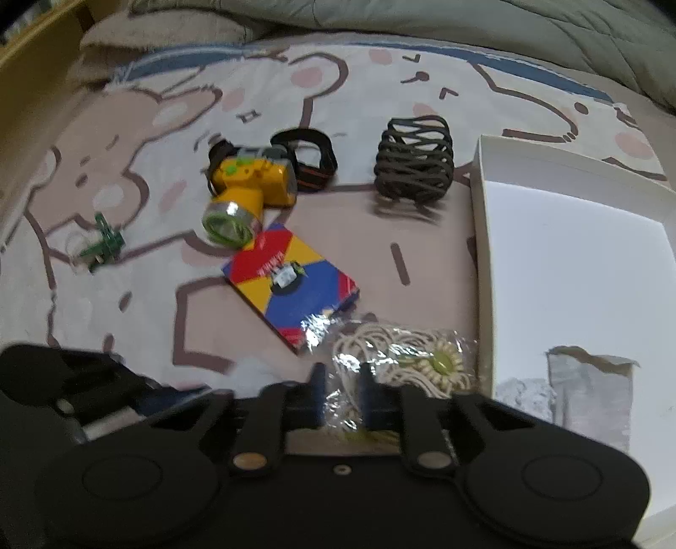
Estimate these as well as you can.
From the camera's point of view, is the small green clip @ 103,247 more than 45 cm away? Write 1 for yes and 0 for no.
0
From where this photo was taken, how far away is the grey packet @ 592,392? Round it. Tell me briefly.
Depth: 16 cm.
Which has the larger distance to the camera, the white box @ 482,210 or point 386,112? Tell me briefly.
point 386,112
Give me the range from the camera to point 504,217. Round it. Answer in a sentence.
I'd estimate 24 cm.
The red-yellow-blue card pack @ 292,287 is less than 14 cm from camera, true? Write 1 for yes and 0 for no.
0
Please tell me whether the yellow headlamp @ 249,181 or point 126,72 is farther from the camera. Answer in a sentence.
It's point 126,72.
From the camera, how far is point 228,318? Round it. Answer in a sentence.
It's 22 cm away.
